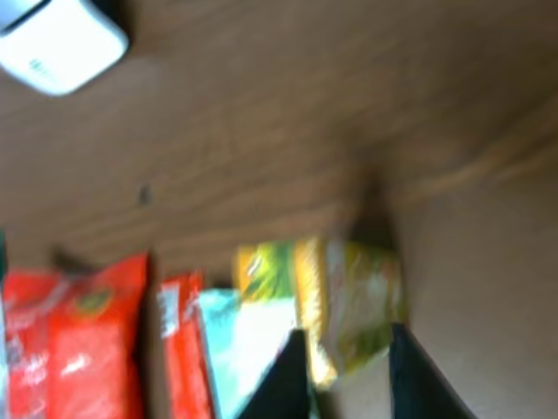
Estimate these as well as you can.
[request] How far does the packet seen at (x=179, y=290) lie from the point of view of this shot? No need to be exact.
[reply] Roughly 330 mm
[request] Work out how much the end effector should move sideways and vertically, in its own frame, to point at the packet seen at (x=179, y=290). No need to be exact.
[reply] Left 117 mm, down 126 mm
